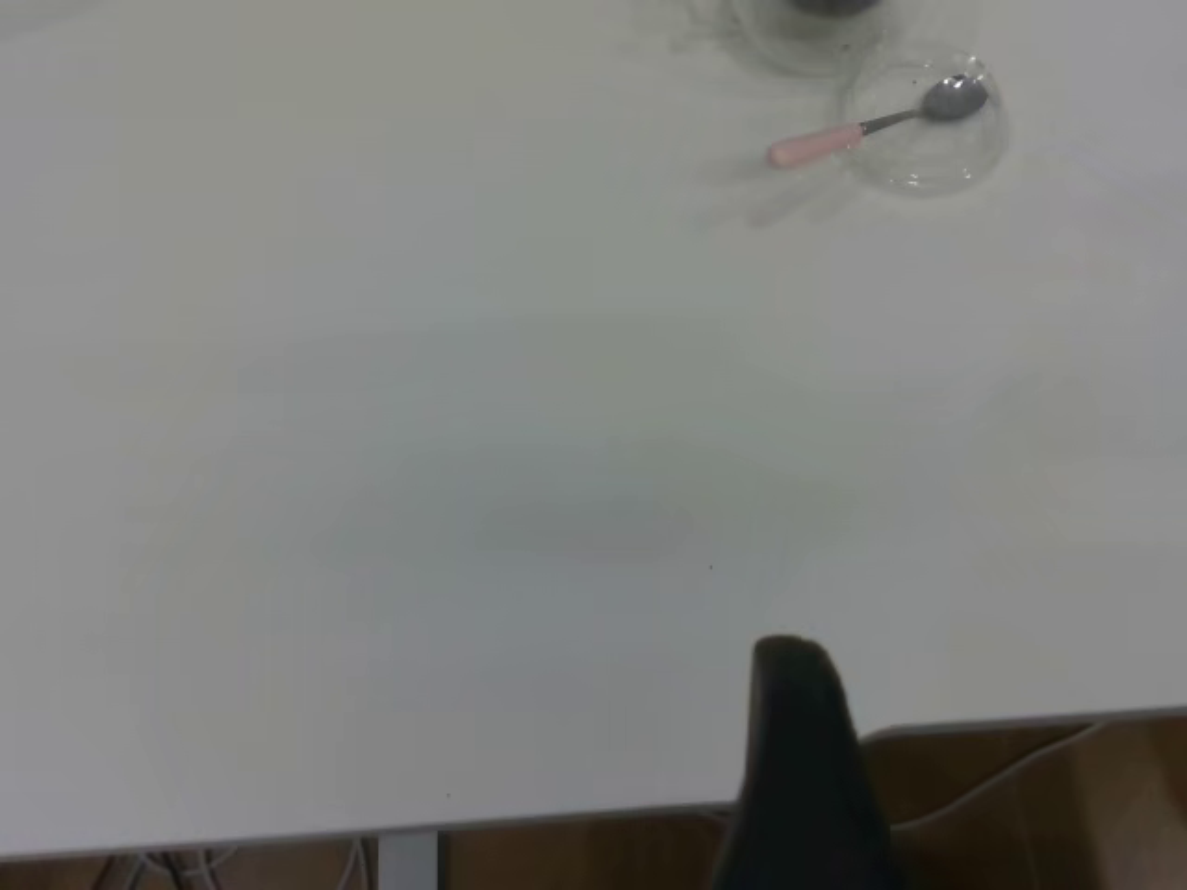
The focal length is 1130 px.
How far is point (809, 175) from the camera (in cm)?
57.7
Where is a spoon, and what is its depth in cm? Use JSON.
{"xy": [957, 97], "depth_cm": 59.1}
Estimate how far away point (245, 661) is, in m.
0.47
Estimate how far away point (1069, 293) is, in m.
0.54
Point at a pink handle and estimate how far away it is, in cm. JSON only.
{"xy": [802, 149], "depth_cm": 57.7}
